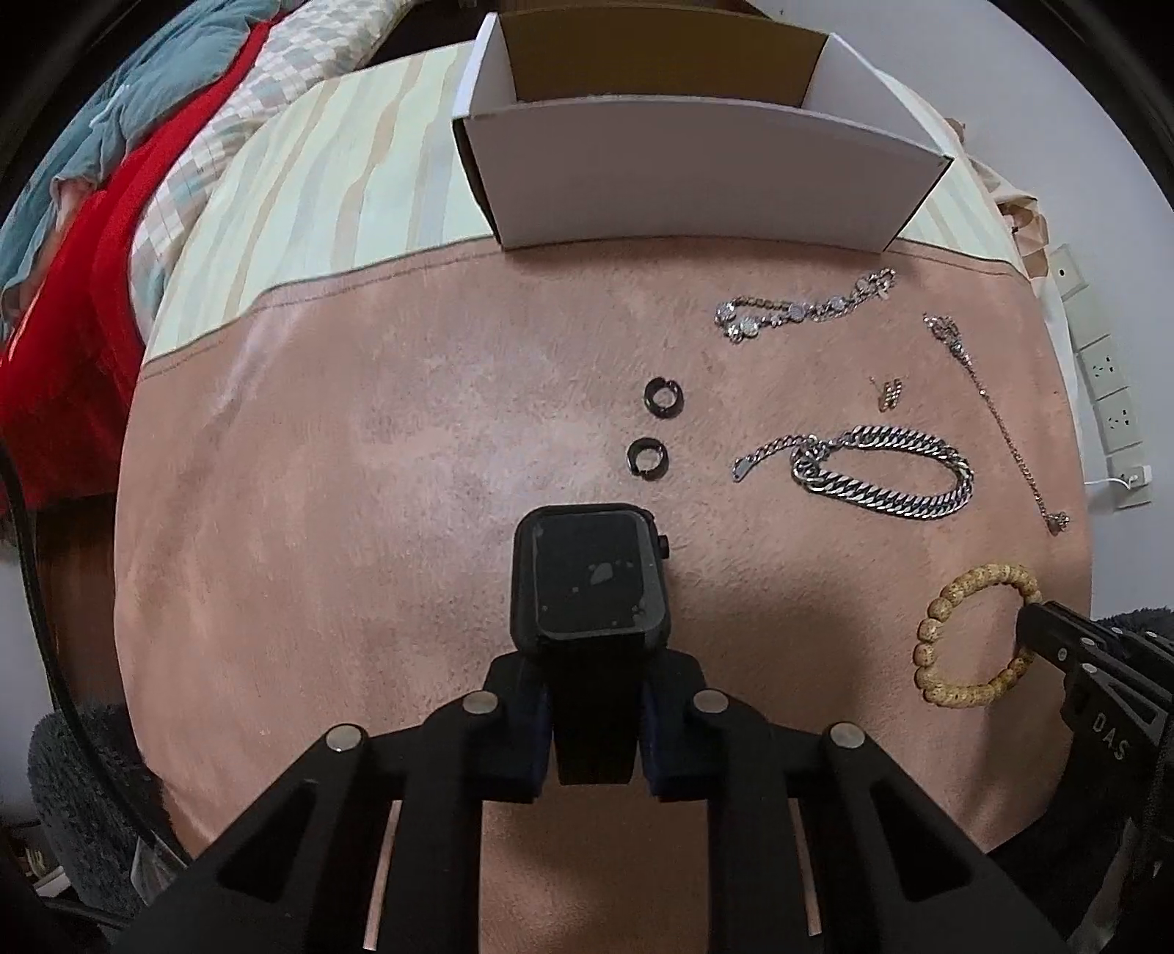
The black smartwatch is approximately 3 cm in width.
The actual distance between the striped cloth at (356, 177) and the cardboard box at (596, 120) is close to 16 cm.
